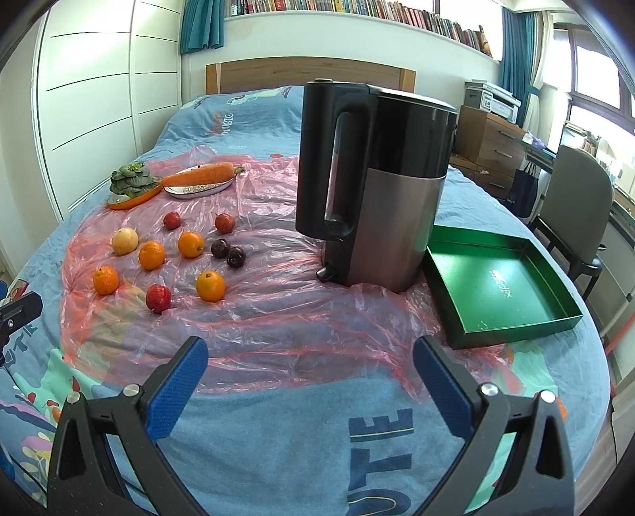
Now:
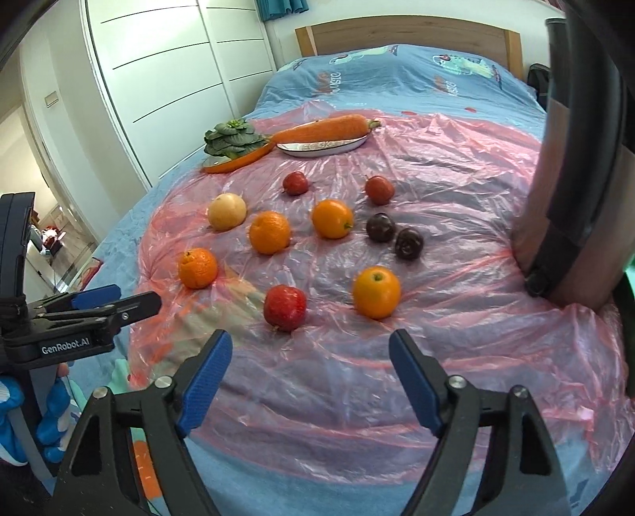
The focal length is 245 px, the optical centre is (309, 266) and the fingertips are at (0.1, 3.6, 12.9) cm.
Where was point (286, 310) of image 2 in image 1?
[157, 298]
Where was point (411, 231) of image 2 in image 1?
[237, 249]
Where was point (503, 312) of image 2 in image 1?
[293, 292]
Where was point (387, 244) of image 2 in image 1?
[224, 258]
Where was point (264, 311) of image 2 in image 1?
[146, 302]
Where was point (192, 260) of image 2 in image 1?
[102, 273]
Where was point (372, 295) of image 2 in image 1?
[205, 286]
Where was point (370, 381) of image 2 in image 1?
[202, 332]
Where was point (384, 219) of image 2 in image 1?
[222, 243]
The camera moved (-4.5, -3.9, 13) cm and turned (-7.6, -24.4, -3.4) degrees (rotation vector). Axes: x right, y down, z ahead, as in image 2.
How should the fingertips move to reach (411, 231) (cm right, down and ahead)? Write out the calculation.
Same point in image 1: (237, 249)
Lens distortion: too large to triangulate
Depth ≈ 19.8 cm
Right of the camera ≈ 8.8 cm
Down from the camera ≈ -3.0 cm
From the fingertips = (right, down, depth) − fingertips = (8.8, -3.0, 19.8) − (0.1, 3.6, 12.9) = (8.7, -6.6, 6.9) cm
Is that point where the fingertips would close? no
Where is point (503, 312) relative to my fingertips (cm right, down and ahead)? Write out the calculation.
Same point in image 1: (293, 292)
Lens distortion: too large to triangulate
Depth ≈ 13.8 cm
Right of the camera ≈ 14.4 cm
Down from the camera ≈ 3.4 cm
From the fingertips = (right, down, depth) − fingertips = (14.4, 3.4, 13.8) − (0.1, 3.6, 12.9) = (14.3, -0.2, 0.9) cm
Is that point where the fingertips would close? no
